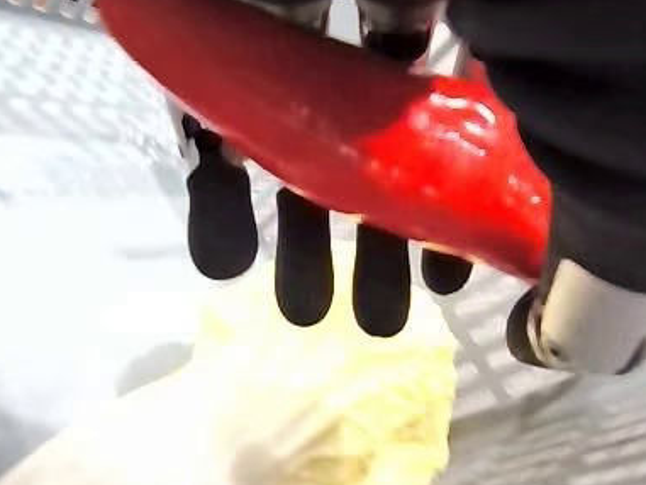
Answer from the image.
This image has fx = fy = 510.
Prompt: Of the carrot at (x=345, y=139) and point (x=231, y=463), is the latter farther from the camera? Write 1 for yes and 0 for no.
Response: 1

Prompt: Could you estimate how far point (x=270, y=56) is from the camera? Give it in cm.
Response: Around 8 cm.

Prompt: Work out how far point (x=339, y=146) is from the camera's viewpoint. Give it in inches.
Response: Around 3 in.

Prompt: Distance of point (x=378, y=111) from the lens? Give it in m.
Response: Around 0.08 m.

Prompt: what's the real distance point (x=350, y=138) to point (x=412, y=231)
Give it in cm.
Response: Around 2 cm.

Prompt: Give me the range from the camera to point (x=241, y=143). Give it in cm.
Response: Around 9 cm.

